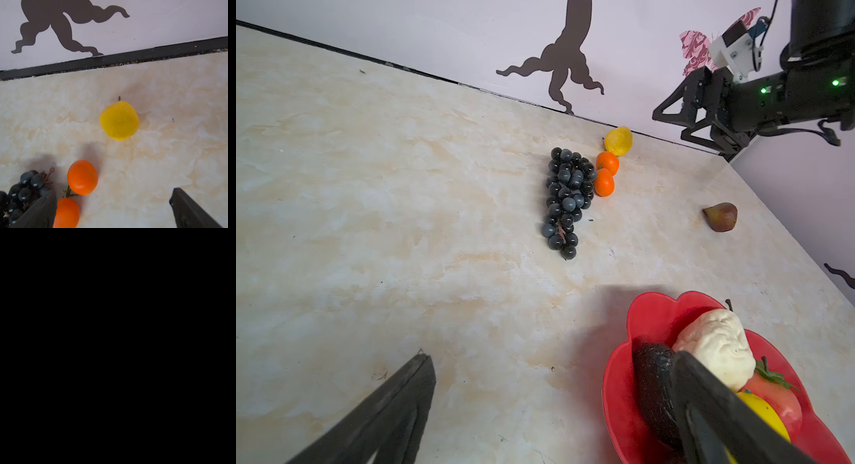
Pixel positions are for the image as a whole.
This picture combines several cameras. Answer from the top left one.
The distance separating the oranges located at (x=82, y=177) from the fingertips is 10 cm.
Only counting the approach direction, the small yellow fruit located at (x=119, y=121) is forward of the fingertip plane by 10 cm.
